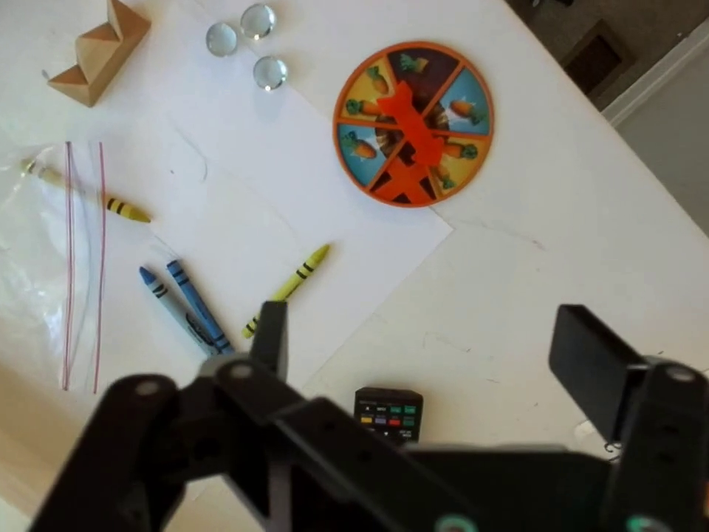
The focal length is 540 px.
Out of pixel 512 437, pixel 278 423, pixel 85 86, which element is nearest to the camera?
pixel 278 423

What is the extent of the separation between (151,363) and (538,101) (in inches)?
11.94

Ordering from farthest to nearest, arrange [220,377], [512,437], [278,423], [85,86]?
[512,437] > [85,86] > [220,377] > [278,423]

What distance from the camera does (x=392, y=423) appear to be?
365 millimetres

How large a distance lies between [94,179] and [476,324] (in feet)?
0.873

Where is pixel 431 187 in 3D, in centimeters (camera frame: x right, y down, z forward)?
(4.7, -4.9, 33.9)

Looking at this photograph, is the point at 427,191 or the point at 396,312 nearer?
the point at 427,191

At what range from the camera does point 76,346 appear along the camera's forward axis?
1.200 ft

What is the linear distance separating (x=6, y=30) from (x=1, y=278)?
0.157 m

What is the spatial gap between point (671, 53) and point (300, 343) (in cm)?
128.8

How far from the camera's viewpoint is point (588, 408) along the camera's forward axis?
14.3 centimetres

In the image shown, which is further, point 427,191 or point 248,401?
point 427,191

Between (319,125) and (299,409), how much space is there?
0.844 ft

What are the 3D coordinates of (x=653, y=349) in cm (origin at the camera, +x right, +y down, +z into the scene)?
(19.9, 5.6, 37.7)

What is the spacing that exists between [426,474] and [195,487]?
1.227ft

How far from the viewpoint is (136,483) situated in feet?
0.270

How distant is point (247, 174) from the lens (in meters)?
0.336

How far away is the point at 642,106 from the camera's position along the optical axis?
122.7 cm

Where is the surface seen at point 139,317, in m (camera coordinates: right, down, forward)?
(-0.147, 0.035, 0.361)

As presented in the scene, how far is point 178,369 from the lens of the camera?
0.373 metres

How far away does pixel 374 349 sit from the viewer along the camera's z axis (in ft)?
1.221

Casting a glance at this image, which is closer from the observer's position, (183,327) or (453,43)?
(453,43)

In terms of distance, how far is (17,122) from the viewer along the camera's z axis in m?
0.321
